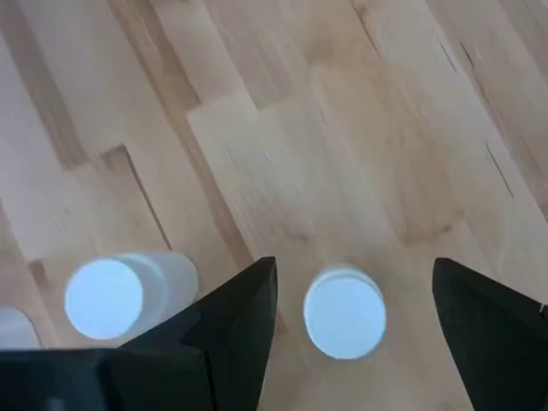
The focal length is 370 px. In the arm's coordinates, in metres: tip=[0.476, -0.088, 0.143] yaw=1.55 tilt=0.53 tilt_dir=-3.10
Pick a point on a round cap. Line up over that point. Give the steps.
Round cap: at (103, 304)
Going straight down, the gripper lands at: (351, 273)
Offset right in the image ≈ -0.110 m
Offset up in the image ≈ -0.012 m
Image right, in the arm's axes = (cos(yaw), sin(yaw)) = (cos(1.55), sin(1.55)) = (0.021, 1.000)
Image up, in the arm's axes = (-sin(yaw), cos(yaw)) = (-1.000, 0.021)
Move = offset right × image right + offset up × image up = -0.110 × (0.021, 1.000) + (-0.012) × (-1.000, 0.021) = (0.010, -0.110) m
Target = tip + move = (0.476, -0.088) + (0.010, -0.110) = (0.486, -0.198) m
Distance to move = √(0.010² + (-0.110)²) = 0.110 m
Lined up to begin with (within 0.02 m)? 0.110 ≥ 0.02, so no
